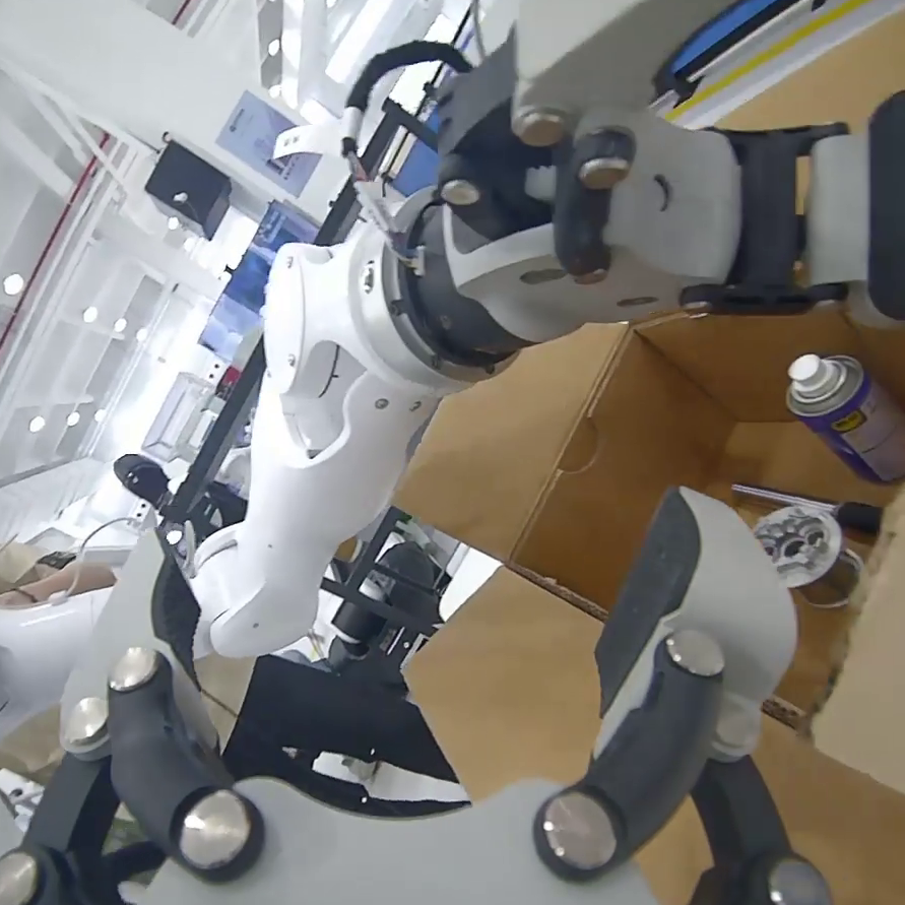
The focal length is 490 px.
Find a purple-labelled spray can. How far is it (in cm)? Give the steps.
Pixel: (832, 394)
Endpoints: (826, 442), (881, 388)
Apparent size = sqrt((881 - 826)^2 + (442 - 388)^2) = 77 px
Physical size ≈ 4.1 cm
Depth = focal length * physical size / apparent size = 490 * 4.1 / 77 = 26.1 cm
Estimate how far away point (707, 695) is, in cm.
7.0
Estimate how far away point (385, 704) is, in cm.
104.3
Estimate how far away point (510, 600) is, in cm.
36.0
